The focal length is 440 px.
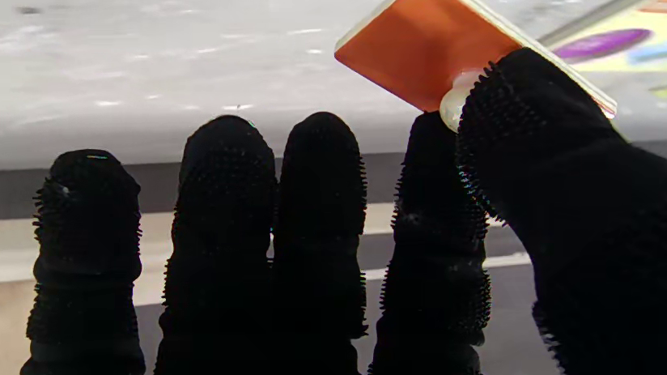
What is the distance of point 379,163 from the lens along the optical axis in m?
0.590

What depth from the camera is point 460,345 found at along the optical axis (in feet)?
0.365

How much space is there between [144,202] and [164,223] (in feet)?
0.107

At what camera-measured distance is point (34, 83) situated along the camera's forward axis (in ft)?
0.672

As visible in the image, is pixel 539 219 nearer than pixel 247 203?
Yes

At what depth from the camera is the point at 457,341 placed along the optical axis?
111mm

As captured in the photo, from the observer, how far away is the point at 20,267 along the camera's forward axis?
1.351ft

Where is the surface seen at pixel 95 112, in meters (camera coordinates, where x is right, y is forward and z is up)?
(-0.150, 0.264, 0.047)

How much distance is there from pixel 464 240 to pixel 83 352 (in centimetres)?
9.5

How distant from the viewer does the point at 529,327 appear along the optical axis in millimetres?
685

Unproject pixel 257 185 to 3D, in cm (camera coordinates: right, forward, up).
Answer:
(-1.6, 9.0, 0.0)

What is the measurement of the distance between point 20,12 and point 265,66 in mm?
110

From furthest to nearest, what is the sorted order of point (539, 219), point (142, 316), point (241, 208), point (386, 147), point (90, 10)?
point (386, 147)
point (142, 316)
point (90, 10)
point (241, 208)
point (539, 219)

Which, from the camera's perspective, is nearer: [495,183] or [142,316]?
[495,183]

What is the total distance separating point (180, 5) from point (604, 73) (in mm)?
278

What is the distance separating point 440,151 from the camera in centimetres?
11.5

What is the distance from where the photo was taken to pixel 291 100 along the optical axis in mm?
294

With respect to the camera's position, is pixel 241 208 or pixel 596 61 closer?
pixel 241 208

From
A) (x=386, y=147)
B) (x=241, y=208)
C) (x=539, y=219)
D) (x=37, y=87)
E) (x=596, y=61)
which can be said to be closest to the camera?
(x=539, y=219)

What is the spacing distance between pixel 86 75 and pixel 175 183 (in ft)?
0.939

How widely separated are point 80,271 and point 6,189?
0.415 m

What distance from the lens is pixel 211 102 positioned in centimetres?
27.6

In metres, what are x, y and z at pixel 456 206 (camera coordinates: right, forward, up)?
(0.030, 0.114, -0.005)
